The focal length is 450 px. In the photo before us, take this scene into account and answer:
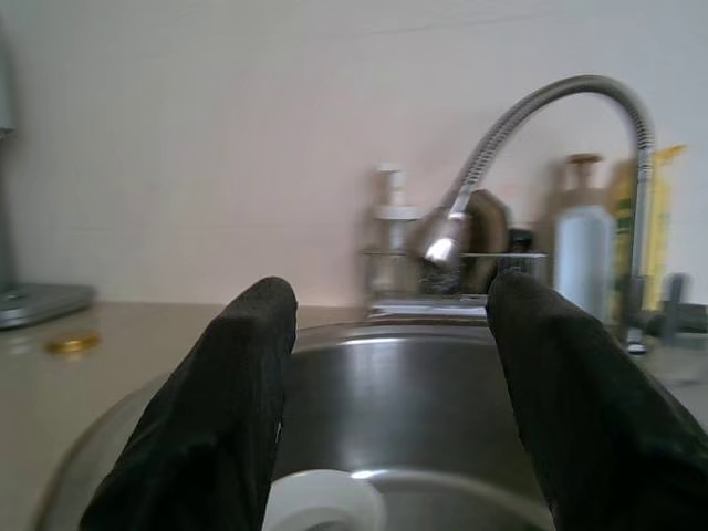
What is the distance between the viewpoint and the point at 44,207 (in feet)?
2.571

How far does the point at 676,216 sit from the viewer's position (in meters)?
0.497

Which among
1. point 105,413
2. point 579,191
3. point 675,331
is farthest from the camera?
point 579,191

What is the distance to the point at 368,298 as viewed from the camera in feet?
1.803

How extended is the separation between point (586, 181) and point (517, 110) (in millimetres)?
168

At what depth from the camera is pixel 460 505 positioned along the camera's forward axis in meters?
0.449

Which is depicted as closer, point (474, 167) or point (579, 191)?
point (474, 167)

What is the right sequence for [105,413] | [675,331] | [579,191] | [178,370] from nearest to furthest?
[178,370] < [105,413] < [675,331] < [579,191]

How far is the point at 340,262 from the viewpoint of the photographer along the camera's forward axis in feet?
1.907

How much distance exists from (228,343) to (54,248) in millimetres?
878

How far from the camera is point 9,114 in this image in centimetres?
74.0

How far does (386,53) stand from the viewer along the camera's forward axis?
545 millimetres

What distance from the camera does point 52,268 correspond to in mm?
786

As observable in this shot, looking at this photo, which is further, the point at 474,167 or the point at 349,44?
the point at 349,44

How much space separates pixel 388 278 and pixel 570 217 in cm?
20.9

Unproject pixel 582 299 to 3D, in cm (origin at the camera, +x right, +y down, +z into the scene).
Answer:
(24.4, 4.2, 47.6)

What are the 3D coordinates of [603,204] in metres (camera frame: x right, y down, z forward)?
(0.265, -0.060, 0.474)

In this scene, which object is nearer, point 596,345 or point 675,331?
point 596,345

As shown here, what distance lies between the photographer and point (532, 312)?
7.9 cm

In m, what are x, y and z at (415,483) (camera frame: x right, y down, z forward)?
(0.064, 0.233, 0.464)

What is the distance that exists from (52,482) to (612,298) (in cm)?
49.3

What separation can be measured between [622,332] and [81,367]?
52.8cm

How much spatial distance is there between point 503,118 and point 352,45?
0.271 meters
